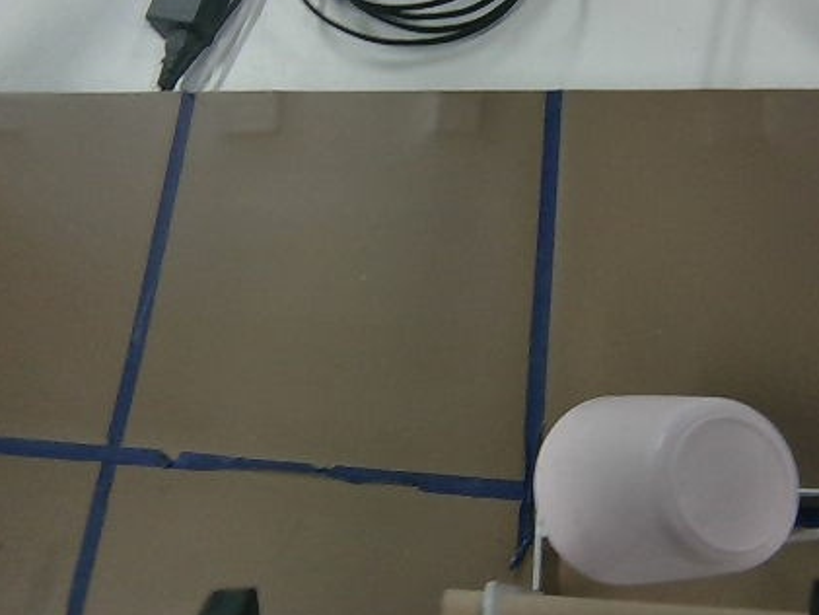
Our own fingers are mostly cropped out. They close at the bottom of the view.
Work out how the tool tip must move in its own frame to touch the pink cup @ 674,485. Shift 5.7 cm to the right, 2.5 cm down and 13.6 cm forward.
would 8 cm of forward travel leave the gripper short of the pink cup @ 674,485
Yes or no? Yes
